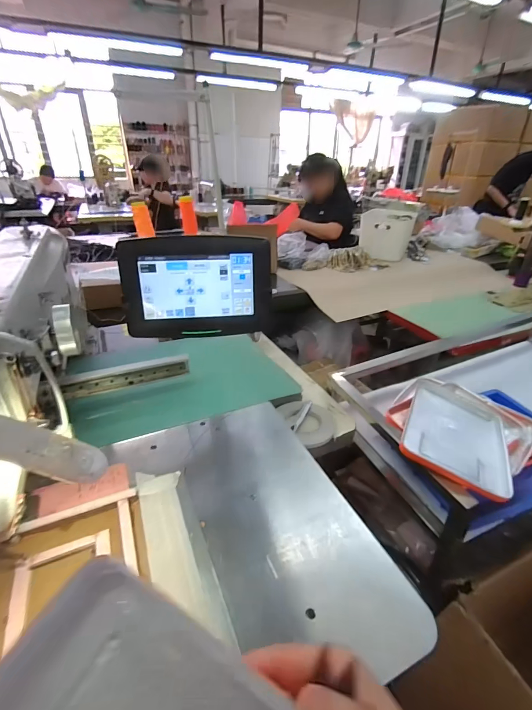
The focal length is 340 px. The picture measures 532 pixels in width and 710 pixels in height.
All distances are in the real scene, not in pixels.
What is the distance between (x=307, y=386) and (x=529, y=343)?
2.516ft

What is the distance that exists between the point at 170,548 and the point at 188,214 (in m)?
0.842

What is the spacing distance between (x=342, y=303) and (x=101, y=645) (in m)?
1.463

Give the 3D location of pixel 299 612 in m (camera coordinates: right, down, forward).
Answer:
(0.033, 0.255, 0.339)

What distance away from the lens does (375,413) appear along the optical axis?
704mm

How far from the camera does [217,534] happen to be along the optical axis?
40.3 cm

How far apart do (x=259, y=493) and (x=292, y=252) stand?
1360 millimetres

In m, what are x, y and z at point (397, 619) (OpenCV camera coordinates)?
(0.127, 0.256, 0.331)

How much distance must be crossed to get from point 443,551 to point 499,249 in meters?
1.756

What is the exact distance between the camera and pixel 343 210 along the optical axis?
80.96 inches

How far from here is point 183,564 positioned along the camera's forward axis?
372 millimetres

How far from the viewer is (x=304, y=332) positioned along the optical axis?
1344mm

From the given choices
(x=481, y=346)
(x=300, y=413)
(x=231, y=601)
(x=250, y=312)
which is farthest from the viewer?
(x=481, y=346)

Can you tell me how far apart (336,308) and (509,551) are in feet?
3.427

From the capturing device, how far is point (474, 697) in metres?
0.506

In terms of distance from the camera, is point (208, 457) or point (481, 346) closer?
point (208, 457)

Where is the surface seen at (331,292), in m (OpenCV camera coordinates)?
(0.294, -0.281, 1.545)

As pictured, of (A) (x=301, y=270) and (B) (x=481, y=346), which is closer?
(B) (x=481, y=346)

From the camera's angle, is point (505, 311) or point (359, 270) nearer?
point (505, 311)

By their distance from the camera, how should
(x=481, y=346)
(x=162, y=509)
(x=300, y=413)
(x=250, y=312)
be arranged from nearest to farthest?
(x=162, y=509) → (x=250, y=312) → (x=300, y=413) → (x=481, y=346)

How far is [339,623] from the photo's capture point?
331 millimetres

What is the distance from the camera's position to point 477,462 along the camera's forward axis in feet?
1.967

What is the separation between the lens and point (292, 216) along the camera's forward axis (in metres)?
1.470
